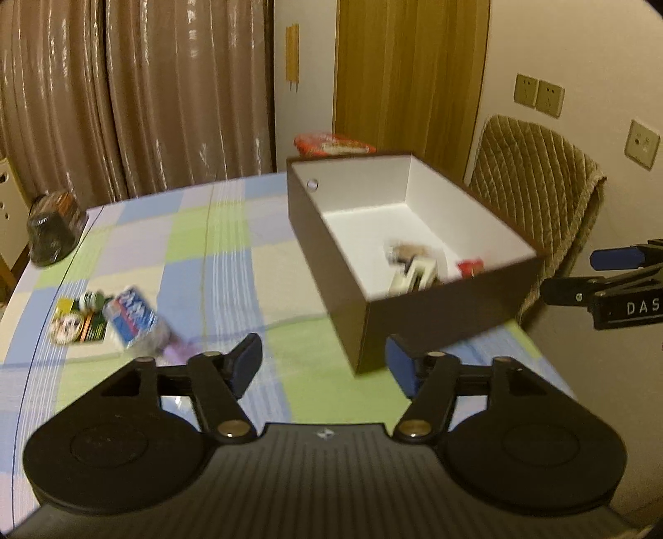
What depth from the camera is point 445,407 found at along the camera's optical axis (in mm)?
66

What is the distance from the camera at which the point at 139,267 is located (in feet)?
1.415

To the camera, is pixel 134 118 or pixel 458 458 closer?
pixel 458 458

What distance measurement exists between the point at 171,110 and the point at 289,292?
51.81 inches

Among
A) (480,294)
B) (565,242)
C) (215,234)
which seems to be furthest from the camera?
(565,242)

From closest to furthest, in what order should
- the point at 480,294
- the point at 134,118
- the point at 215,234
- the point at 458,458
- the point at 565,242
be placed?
the point at 458,458 < the point at 480,294 < the point at 215,234 < the point at 565,242 < the point at 134,118

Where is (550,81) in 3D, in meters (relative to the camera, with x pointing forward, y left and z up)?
(0.532, -0.584, 0.476)

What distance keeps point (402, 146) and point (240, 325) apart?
693mm

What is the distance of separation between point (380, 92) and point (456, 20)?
34.5 cm

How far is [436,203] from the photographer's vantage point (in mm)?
497

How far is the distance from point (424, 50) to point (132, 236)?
827 mm

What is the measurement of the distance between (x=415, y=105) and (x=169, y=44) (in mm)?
1147

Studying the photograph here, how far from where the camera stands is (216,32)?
1040 millimetres

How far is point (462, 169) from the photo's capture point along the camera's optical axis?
944 mm

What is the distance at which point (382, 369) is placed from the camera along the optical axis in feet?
1.011

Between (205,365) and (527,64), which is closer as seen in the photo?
(205,365)

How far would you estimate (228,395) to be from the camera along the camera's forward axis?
0.239 feet

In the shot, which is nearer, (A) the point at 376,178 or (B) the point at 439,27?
(A) the point at 376,178

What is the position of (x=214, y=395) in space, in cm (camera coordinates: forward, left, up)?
(7.2, 2.9, -3.4)

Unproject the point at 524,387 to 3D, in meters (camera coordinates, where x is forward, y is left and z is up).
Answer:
(0.071, -0.058, -0.036)

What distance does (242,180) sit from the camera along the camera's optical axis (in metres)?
0.674

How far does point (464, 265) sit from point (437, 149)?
23.81 inches

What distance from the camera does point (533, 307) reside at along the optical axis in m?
0.774
